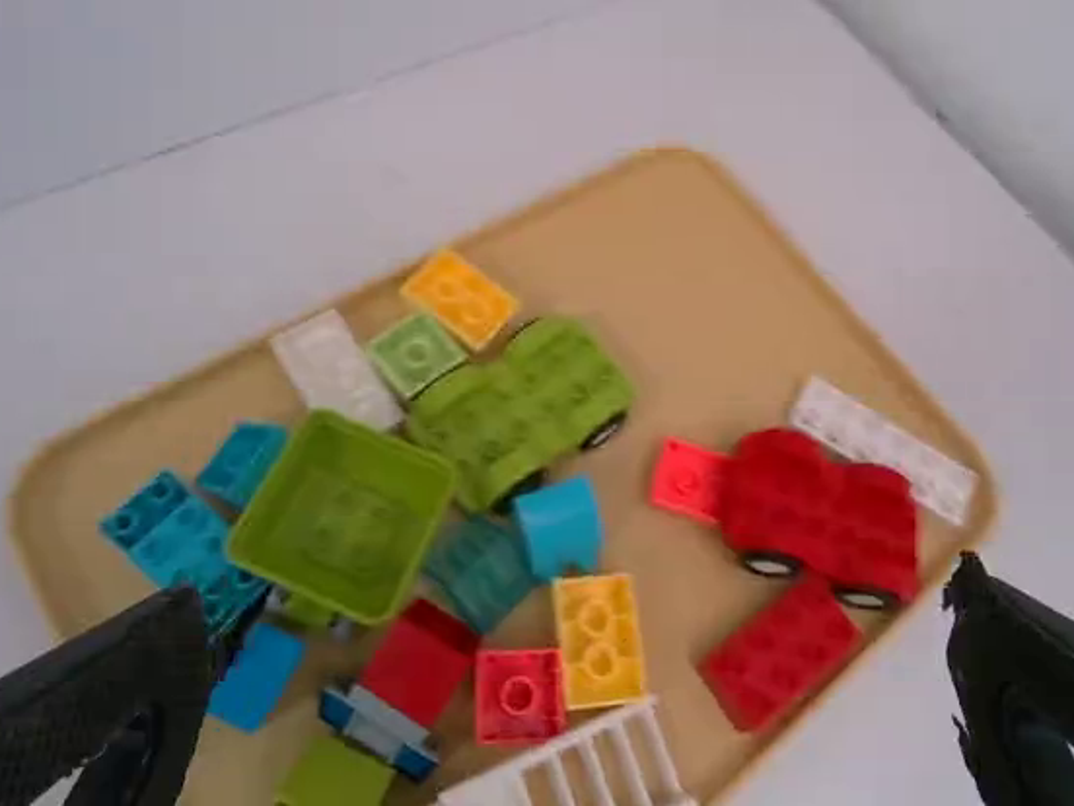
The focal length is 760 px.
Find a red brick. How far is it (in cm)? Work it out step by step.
Pixel: (518, 696)
Edges: (473, 696), (563, 696)
Size in pixels = 563 - 473 = 90 px
Actual size ~ 3.3 cm
Depth = focal length * actual size / size in pixels = 760 * 3.3 / 90 = 27.9 cm
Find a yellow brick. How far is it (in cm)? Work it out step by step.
Pixel: (600, 641)
Edges: (592, 577), (606, 706)
Size in pixels = sqrt((606 - 592)**2 + (706 - 577)**2) = 130 px
Actual size ~ 4.8 cm
Depth = focal length * actual size / size in pixels = 760 * 4.8 / 130 = 28.1 cm
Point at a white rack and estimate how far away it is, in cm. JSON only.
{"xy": [571, 771], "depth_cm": 27.8}
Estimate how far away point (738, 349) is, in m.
0.39
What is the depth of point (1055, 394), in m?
0.43
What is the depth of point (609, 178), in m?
0.42
